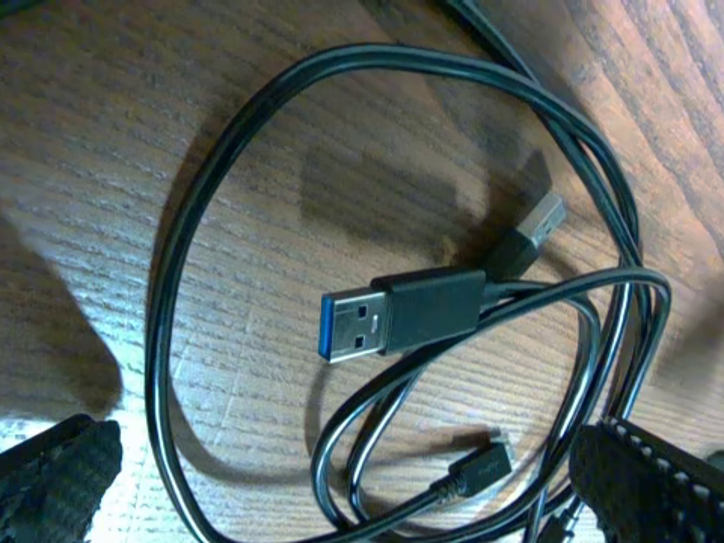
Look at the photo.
1. Would you say point [101, 225] sits under 6 centimetres away from the camera? Yes or no?
no
2. how far away is point [424, 145] from the camera in this shot
Round it.
Depth: 11 centimetres.
3. What depth does the camera see point [438, 73] at? Round it.
It's about 10 centimetres away.
